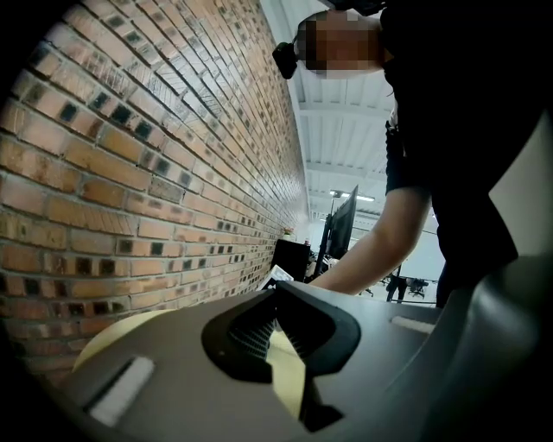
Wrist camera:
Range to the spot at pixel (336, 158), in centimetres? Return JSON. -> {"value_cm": 260.1}
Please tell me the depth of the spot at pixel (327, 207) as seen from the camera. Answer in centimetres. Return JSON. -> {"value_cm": 408.1}
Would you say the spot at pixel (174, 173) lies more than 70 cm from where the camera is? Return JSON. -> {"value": false}
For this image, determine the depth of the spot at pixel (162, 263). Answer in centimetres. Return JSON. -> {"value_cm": 34.2}
